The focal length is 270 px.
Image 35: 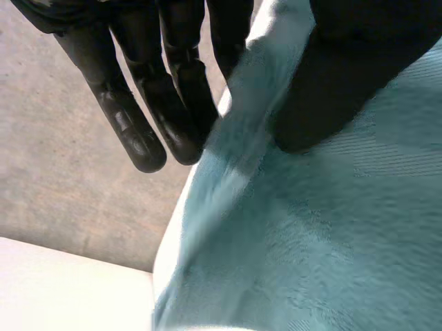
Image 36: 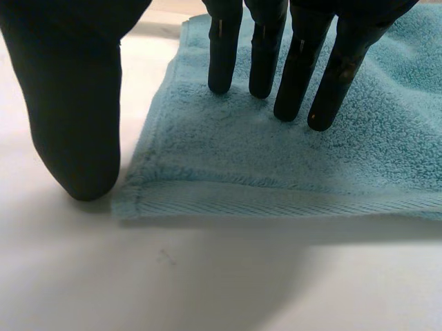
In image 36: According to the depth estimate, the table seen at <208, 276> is 15.4 cm from the camera.
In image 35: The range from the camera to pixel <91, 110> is 48.1 cm.
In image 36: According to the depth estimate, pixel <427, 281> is 15.9 cm from the camera.
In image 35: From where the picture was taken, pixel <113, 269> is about 50.1 cm away.
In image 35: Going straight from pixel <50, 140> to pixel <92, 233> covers 18.7 cm.
